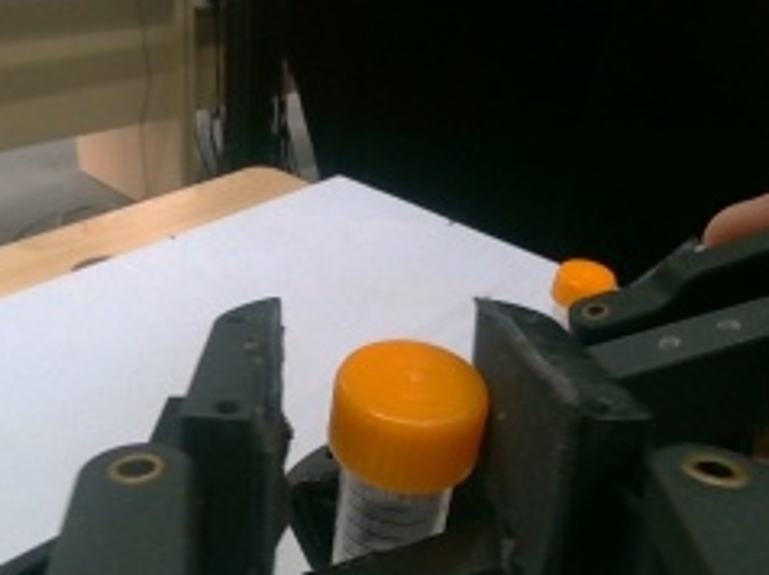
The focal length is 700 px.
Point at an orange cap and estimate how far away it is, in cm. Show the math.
Pixel: (408, 405)
Opposite edges: (335, 402), (480, 431)
Size in the image = √((480 − 335)² + (431 − 402)²) = 148 px
Real size ≈ 2.0 cm
Distance from the camera = focal length × real size ÷ size in the image = 700 × 2.0 ÷ 148 = 9.5 cm
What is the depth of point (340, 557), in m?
0.123
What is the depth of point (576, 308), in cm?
14.0
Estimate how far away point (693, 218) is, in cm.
99.9
